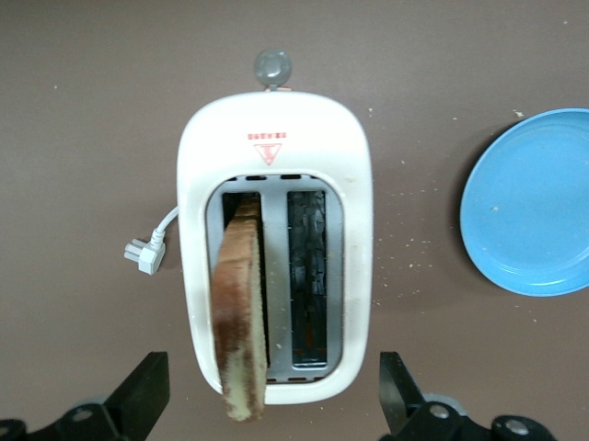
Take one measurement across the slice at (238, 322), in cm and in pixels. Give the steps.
True size ≈ 11.8 cm
Edge pixels: (234, 217), (242, 421)
Apparent size = √((242 − 234)² + (421 − 217)²) = 204 px
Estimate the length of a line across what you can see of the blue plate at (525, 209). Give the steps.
True size ≈ 18.7 cm
Edge pixels: (524, 120), (524, 294)
Apparent size = 294 − 120 = 174 px
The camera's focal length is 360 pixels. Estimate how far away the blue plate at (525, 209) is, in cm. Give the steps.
Depth = focal length × true size ÷ apparent size = 360 × 18.7 ÷ 174 = 38.7 cm
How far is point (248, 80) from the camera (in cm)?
35.8
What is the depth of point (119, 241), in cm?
39.3
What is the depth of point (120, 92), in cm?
35.8
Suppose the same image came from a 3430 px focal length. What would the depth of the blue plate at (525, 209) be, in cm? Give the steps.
Depth = focal length × true size ÷ apparent size = 3430 × 18.7 ÷ 174 = 368.6 cm
